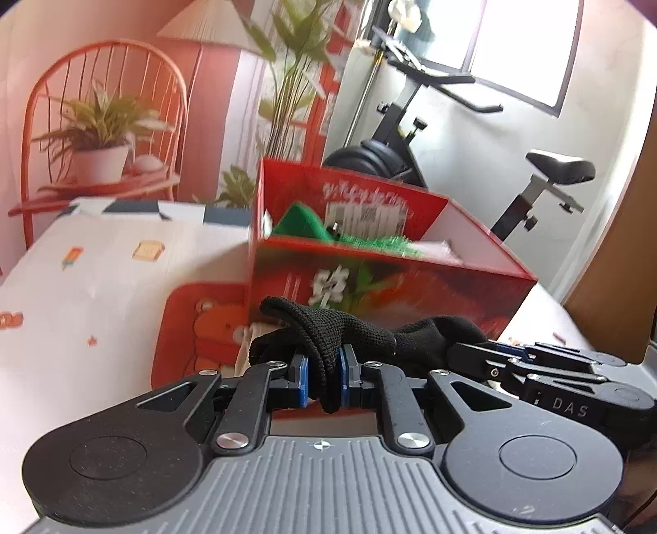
**Question:** Hey, which is nearer the camera, the spot at [79, 132] or the spot at [370, 161]?
**Answer:** spot at [79, 132]

**Question:** I'd like the distance from the camera to the spot at [218, 56]. Answer in millimeters. Number only.
**Answer:** 568

**Question:** Along the viewing direction, how far away is the spot at [567, 198] (millimeters)? Number only.
**Answer:** 702

**Question:** Work out how far the spot at [104, 235] is from the camera's viewpoint. Answer in millimeters. Number only.
**Answer:** 372

